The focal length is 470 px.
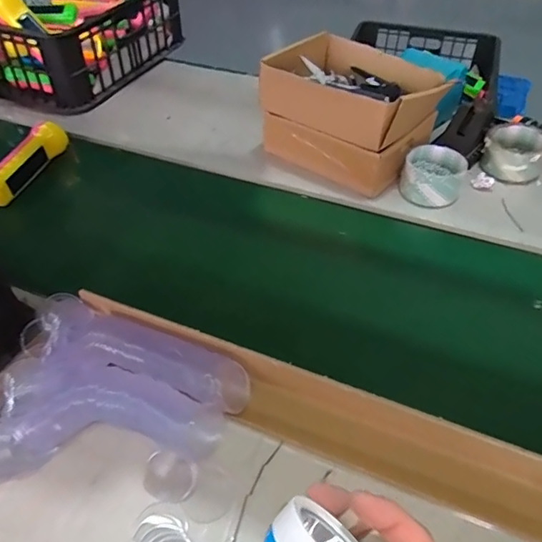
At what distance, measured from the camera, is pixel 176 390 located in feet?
1.429

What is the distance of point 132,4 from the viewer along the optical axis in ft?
2.954

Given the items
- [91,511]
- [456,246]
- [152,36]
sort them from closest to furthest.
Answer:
[91,511] → [456,246] → [152,36]

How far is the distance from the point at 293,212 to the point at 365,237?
10.7 centimetres

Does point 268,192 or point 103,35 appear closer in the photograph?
point 268,192

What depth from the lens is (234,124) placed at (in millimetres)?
833

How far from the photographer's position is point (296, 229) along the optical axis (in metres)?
0.674

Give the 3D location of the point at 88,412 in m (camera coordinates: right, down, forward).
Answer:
(-0.169, 0.132, 0.435)

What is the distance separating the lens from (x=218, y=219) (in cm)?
68.0

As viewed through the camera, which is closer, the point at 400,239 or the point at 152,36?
the point at 400,239

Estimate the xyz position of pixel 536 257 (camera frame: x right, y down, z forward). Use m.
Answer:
(0.332, -0.017, 0.586)

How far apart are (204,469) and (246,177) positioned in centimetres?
46.3

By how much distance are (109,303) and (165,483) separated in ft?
0.624

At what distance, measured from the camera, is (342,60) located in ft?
2.535

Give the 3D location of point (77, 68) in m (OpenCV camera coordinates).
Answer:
(-0.343, -0.359, 0.831)

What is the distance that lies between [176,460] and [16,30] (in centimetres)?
75.6

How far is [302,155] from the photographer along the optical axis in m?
0.728

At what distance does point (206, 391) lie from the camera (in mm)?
427

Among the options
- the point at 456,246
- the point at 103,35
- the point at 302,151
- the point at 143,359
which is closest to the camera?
the point at 143,359

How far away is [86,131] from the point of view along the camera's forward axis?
81.1cm

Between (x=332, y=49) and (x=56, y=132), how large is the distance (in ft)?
1.521

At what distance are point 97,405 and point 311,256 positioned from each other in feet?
1.162

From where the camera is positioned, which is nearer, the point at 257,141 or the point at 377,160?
the point at 377,160
